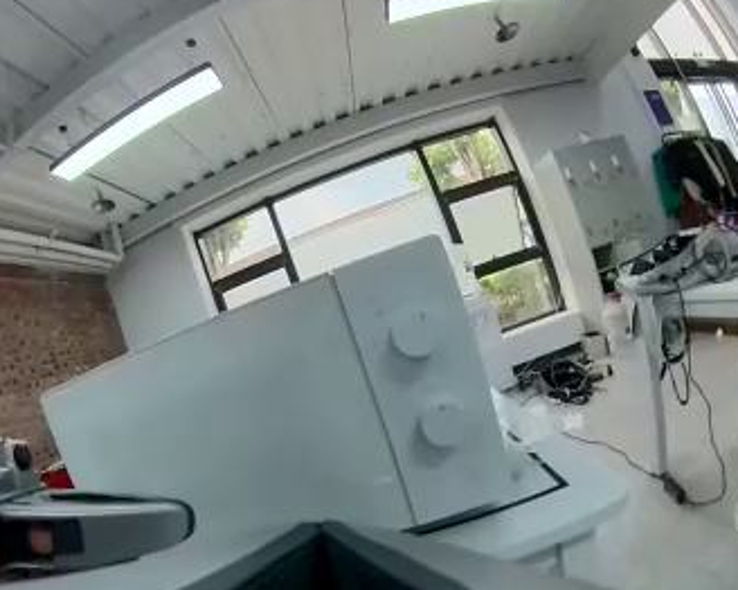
Operator: Any microwave in view?
Robot: yep
Operator: For this image, determine the depth of the point at 365,460. Tell me briefly.
Robot: Approximately 0.25 meters.
Operator: If I'm looking through this camera, how far away is the point at 619,374? Tell me briefly.
Robot: Approximately 2.13 meters.
